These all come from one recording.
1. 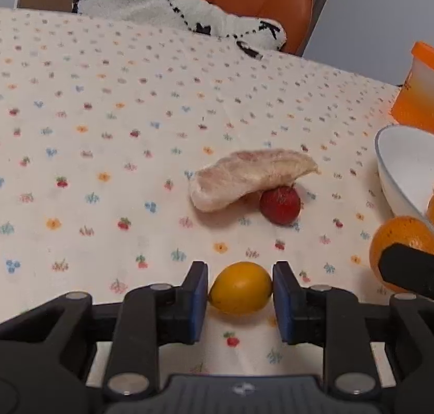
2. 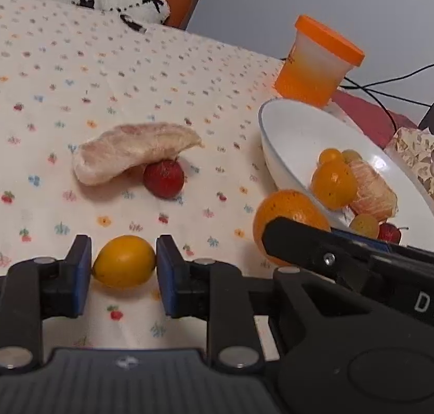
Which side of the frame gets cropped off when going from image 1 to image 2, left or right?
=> Left
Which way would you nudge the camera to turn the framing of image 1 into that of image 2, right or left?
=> Right
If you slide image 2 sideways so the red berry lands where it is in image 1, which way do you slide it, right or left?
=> Right
